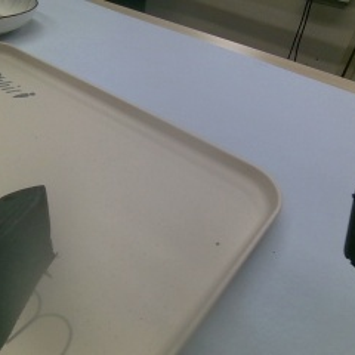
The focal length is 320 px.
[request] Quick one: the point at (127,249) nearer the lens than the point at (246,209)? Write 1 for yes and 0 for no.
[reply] 1
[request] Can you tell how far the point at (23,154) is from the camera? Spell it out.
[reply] Two hundred thirty-five millimetres
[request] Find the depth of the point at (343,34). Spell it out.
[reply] One thousand two hundred twenty-nine millimetres
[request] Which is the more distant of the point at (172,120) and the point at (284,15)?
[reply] The point at (284,15)
